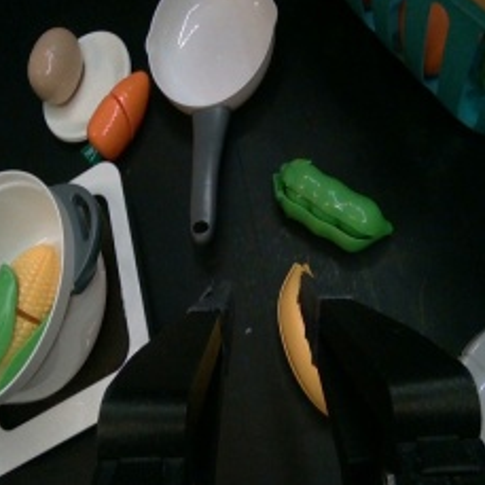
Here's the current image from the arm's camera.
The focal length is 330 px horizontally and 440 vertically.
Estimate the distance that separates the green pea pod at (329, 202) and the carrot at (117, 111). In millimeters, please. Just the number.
199
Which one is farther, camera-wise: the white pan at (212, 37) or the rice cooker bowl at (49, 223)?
white pan
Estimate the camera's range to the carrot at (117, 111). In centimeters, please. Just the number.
30
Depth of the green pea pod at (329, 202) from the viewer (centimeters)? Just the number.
24
